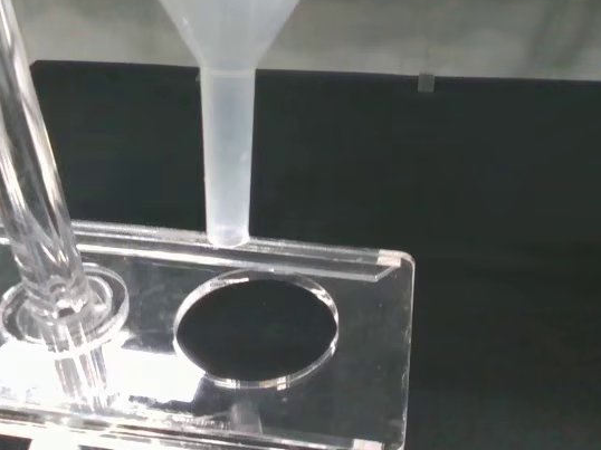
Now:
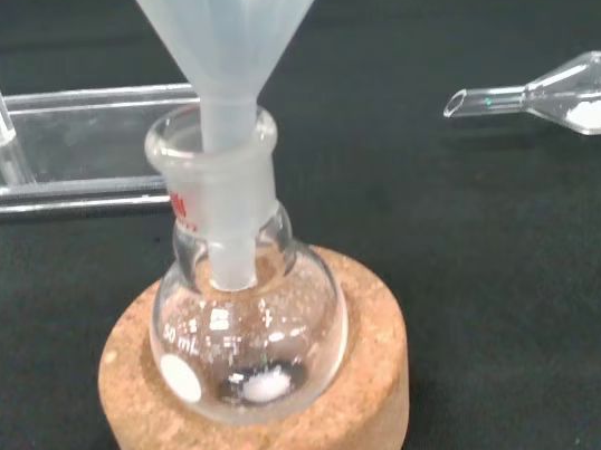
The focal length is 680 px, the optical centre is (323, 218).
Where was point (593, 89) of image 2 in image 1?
out of view
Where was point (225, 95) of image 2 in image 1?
moved
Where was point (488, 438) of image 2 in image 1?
out of view
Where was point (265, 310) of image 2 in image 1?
out of view
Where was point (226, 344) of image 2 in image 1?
out of view
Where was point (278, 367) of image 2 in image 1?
out of view
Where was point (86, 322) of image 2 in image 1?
out of view
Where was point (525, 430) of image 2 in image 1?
out of view
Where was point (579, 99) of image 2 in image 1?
out of view
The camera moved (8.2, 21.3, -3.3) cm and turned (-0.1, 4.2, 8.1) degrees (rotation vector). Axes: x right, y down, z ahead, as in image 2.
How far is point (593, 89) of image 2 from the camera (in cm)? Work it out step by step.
In image 1: out of view, so can't triangulate
Depth ≈ 29.6 cm
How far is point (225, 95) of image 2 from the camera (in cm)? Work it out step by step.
In image 1: it moved, so can't triangulate
Depth ≈ 12.5 cm
